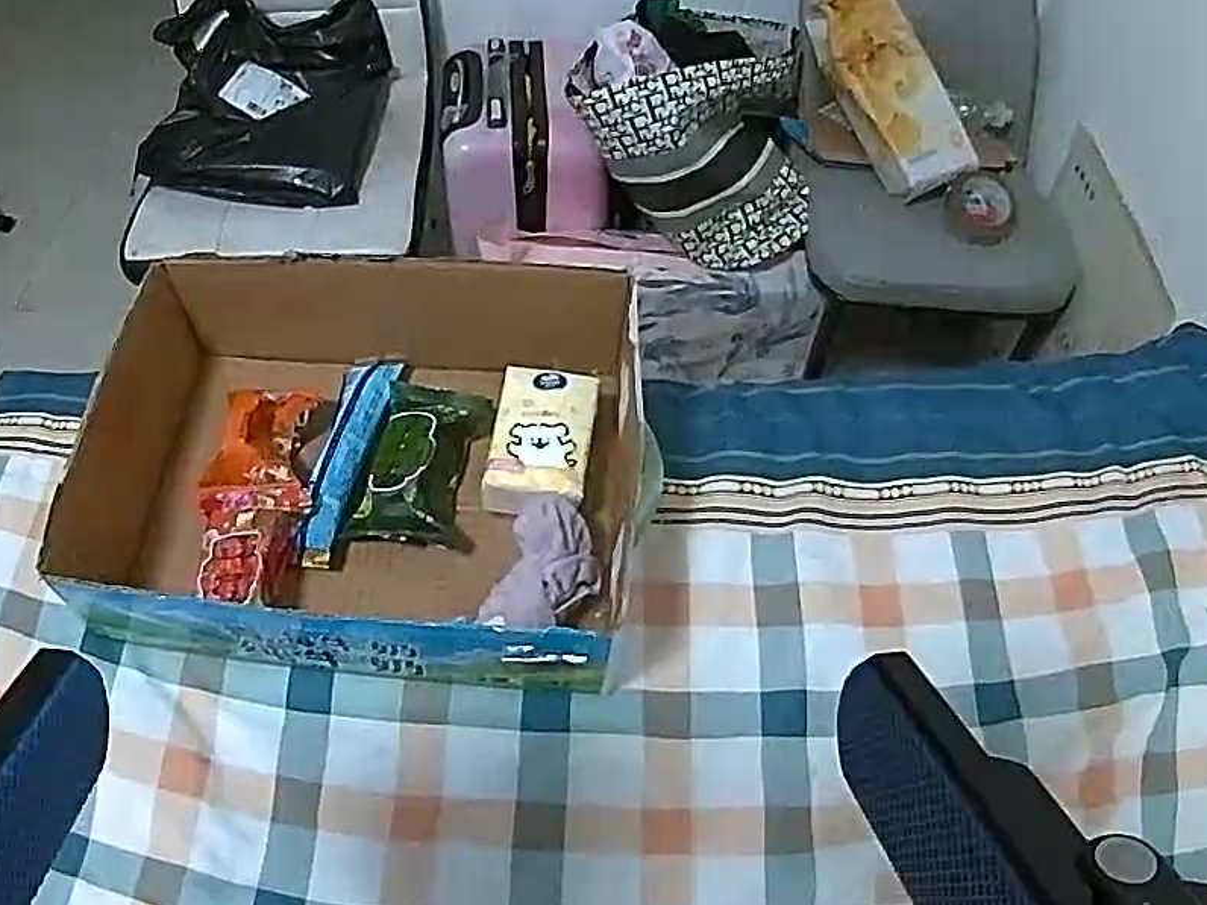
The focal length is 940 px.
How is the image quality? The image is evenly lit but somewhat soft and grainy, with fine details smeared.
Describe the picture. An open box holding several colourful packets and a crumpled cloth sits on a checked cover, with two dark gripper jaws in front and chairs and bags behind.
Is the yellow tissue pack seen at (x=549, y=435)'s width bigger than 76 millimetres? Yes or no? No
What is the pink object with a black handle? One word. Suitcase
